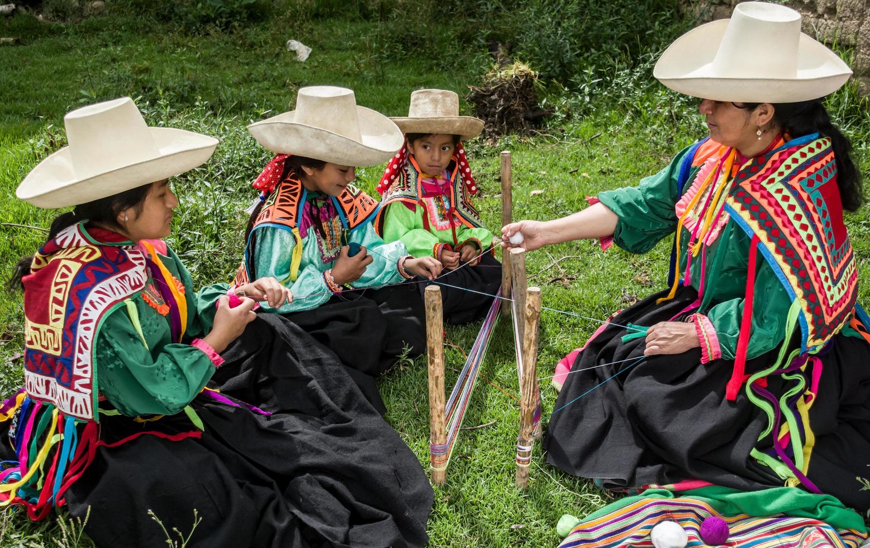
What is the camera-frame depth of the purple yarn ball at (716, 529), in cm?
282.4
